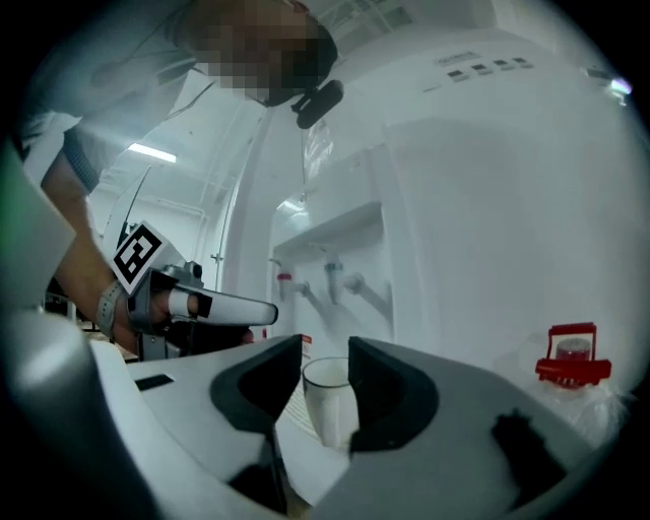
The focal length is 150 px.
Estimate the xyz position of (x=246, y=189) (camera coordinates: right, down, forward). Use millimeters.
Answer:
(-467, -420, 804)

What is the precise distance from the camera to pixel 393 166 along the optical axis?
0.544 ft

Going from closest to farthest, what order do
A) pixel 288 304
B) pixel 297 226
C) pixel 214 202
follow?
pixel 297 226 → pixel 288 304 → pixel 214 202

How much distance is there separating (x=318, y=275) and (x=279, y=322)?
0.139m

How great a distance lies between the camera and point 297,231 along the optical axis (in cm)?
27.2

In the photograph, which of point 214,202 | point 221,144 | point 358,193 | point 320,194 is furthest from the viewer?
point 214,202

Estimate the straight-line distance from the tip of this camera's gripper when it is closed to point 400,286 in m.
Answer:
0.096

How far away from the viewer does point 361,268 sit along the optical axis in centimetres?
21.4

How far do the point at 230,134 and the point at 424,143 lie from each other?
11.412 ft

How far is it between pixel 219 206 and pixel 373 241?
15.229 ft

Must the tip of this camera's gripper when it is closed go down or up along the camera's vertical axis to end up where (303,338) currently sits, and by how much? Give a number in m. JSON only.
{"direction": "down", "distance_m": 0.101}

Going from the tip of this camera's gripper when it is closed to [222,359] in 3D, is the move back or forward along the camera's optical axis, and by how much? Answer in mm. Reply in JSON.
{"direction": "back", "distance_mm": 45}

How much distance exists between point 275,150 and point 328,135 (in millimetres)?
907

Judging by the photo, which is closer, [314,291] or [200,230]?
[314,291]

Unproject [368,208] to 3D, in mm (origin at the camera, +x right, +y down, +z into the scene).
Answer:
(56, -66, 188)

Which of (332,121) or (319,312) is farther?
(332,121)

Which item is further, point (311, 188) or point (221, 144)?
point (221, 144)

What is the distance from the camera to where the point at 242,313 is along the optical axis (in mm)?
144

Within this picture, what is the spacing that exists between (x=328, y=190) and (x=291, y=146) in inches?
46.87

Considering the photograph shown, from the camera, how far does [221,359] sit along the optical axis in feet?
0.200

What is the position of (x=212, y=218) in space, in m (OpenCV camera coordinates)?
(-3.079, -1.135, 3.588)

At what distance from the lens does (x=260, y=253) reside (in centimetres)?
78.3

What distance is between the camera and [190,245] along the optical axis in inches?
130.08

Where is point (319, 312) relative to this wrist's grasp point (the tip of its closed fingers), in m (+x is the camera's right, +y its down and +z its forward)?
(-0.003, 0.037, 0.149)

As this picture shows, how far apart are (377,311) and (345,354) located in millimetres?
87

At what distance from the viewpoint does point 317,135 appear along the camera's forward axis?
0.348 metres

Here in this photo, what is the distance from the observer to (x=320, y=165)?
0.334 m
